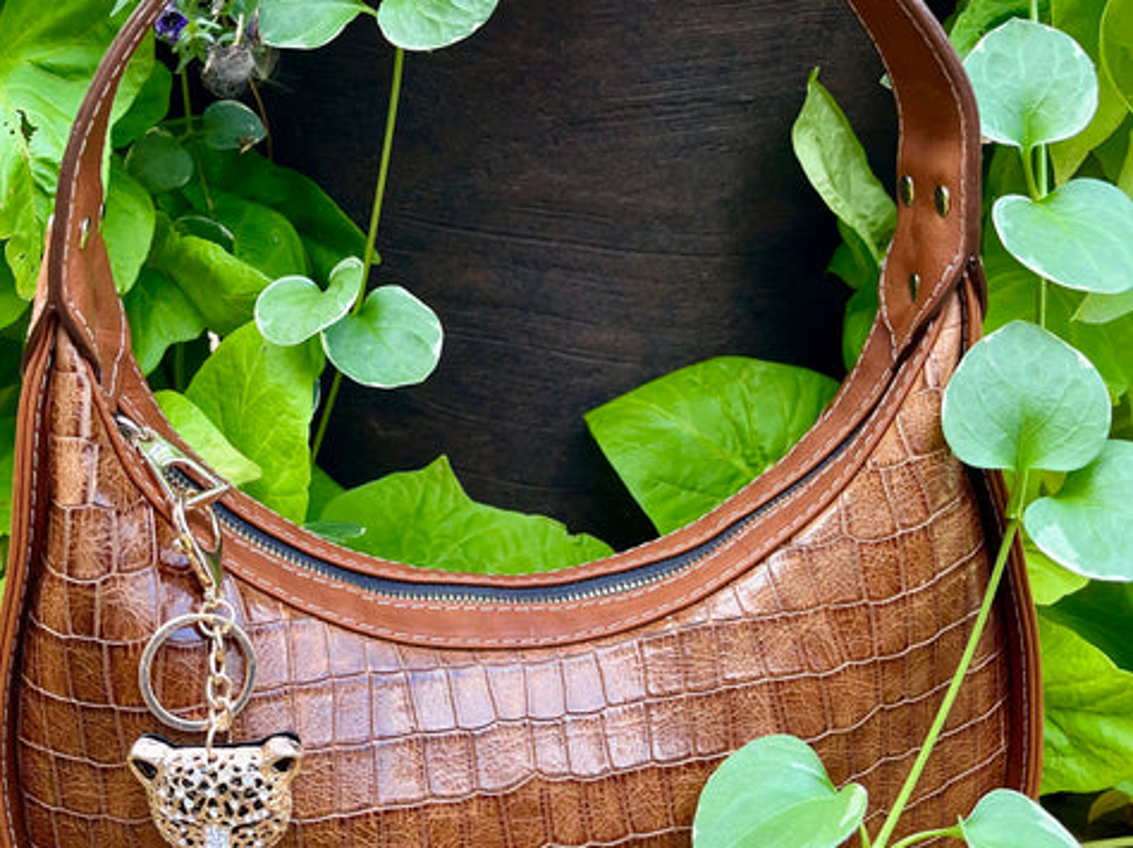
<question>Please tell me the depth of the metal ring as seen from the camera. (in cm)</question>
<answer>Maybe 52.6 cm.</answer>
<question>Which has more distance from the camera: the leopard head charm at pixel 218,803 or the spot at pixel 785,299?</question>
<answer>The spot at pixel 785,299 is further.</answer>
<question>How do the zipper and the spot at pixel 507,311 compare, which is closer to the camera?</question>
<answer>The zipper.</answer>
